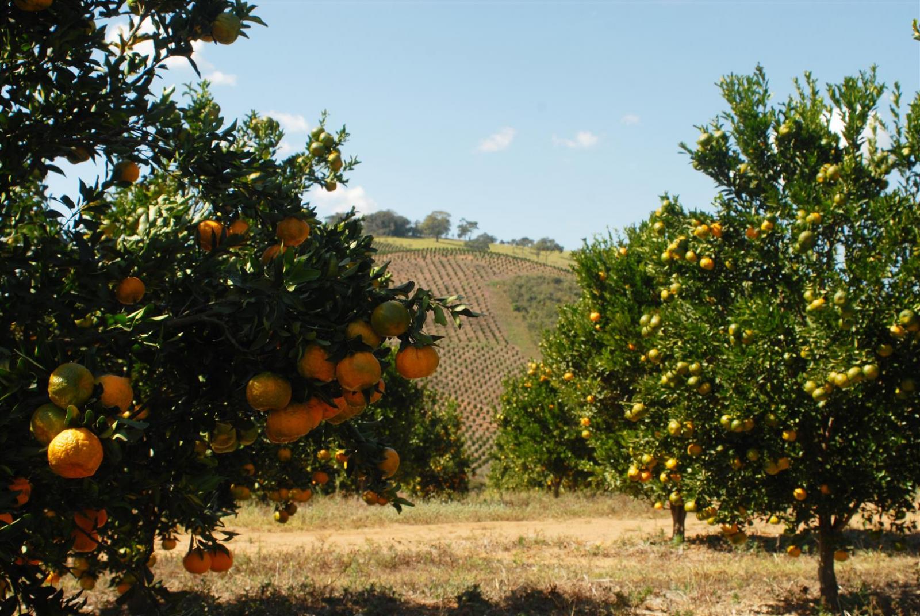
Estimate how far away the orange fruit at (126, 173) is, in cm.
306.6
